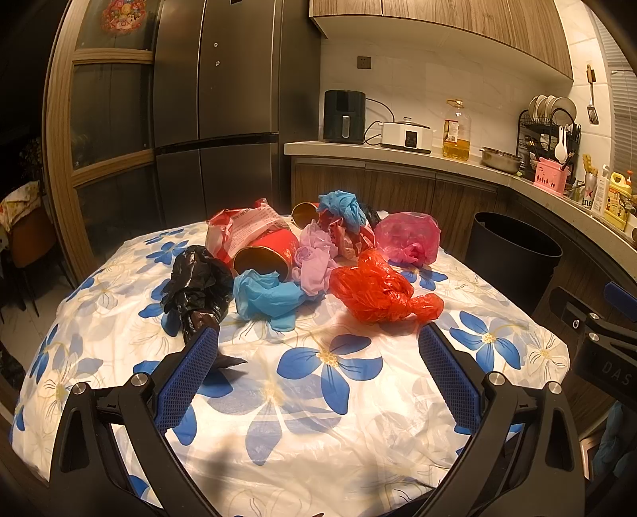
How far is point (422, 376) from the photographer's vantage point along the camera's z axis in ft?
0.70

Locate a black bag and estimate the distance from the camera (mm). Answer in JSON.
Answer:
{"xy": [197, 286], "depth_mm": 218}

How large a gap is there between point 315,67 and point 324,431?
1.58 meters

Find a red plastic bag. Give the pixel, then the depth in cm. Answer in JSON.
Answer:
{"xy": [378, 292], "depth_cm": 24.7}

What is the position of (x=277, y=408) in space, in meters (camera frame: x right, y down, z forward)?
(-0.032, 0.122, 0.174)

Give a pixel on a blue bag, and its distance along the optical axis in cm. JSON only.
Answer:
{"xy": [264, 296], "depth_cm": 25.4}

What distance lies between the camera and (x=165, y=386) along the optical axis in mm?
63

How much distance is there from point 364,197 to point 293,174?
1.056ft

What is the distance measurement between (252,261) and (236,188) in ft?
2.56

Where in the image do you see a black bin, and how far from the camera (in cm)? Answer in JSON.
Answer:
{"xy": [513, 262], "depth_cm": 32.9}

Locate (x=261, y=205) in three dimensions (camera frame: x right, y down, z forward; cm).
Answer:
(-8.4, -8.4, 36.3)

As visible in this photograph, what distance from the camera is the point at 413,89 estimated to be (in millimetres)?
1133

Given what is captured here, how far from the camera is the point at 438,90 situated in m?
1.09

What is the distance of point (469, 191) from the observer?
85.6 centimetres

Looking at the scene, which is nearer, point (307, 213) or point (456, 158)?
point (307, 213)

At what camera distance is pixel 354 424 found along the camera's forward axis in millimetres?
167

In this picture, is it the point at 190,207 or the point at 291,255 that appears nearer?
the point at 291,255

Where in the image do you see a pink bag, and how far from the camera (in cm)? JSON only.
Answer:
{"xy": [405, 238], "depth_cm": 38.5}

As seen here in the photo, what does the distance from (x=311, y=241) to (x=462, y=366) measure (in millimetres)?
306

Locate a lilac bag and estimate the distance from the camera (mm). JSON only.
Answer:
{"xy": [314, 259], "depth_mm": 312}

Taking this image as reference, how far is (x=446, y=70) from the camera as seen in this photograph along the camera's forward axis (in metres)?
1.00

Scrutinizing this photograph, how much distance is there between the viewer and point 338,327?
0.877ft

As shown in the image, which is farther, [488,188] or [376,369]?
[488,188]
